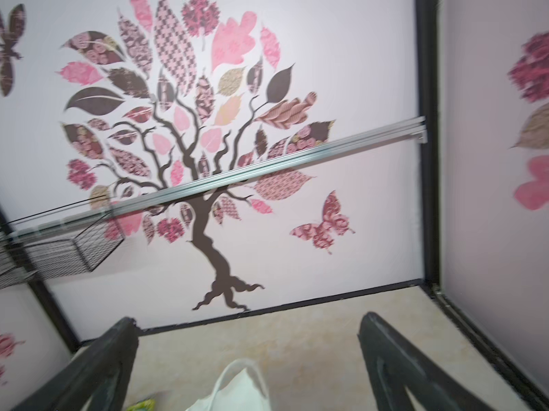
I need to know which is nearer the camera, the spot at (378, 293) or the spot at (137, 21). The spot at (137, 21).
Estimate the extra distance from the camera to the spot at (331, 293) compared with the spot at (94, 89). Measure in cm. Approximately 24.4cm.
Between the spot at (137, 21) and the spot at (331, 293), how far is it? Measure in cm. Approximately 87.1cm.
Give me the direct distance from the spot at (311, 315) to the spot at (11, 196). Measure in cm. Approximately 93.8cm.
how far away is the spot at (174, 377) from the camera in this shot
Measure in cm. Approximately 59.6cm.
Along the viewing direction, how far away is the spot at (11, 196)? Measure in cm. Approximately 59.1cm.
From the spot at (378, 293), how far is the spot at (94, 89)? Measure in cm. Approximately 92.6cm.
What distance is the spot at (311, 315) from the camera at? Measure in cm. Approximately 69.0cm.
